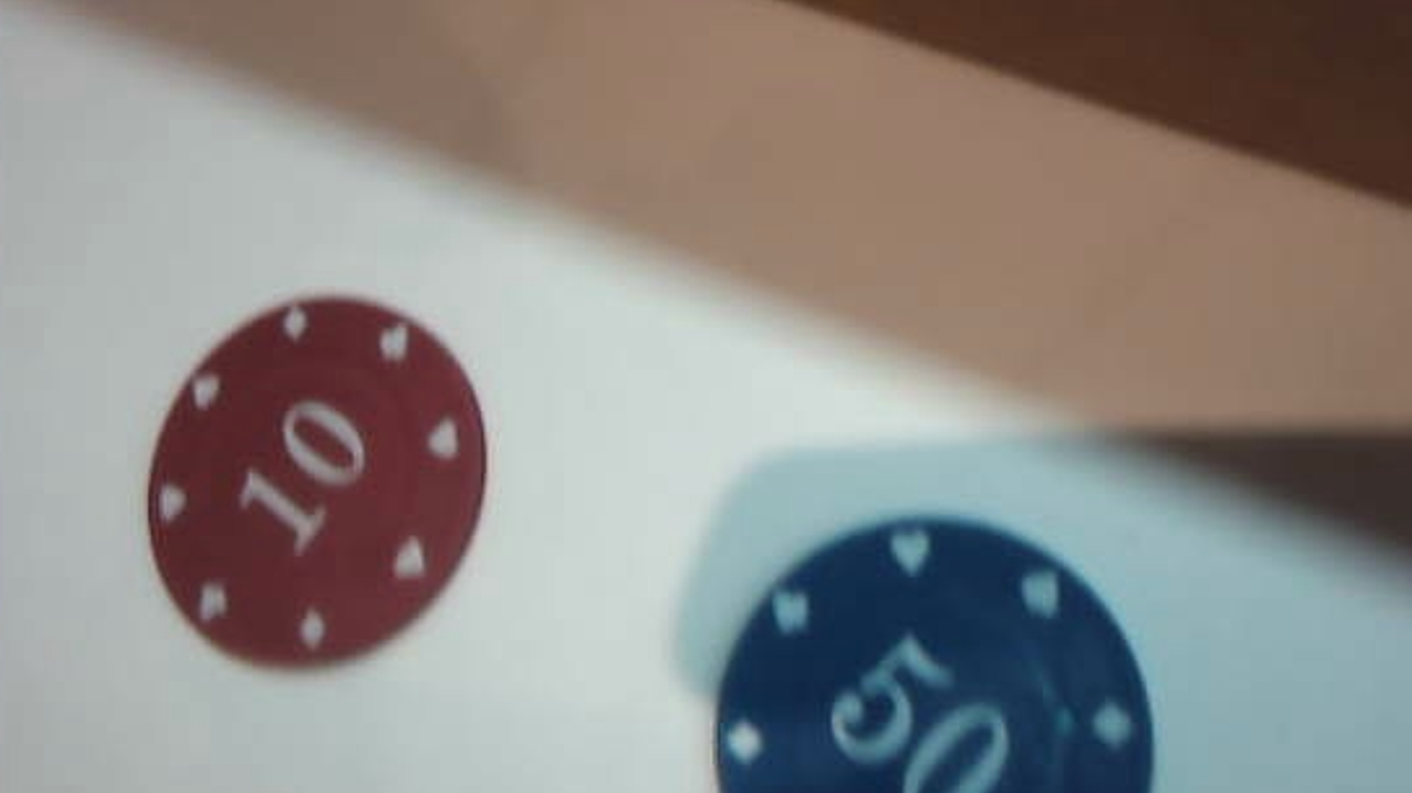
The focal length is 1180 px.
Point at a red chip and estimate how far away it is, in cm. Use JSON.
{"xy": [321, 451], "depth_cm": 12.5}
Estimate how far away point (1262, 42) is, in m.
0.108
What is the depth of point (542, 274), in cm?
12.4
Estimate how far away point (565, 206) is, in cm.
12.4
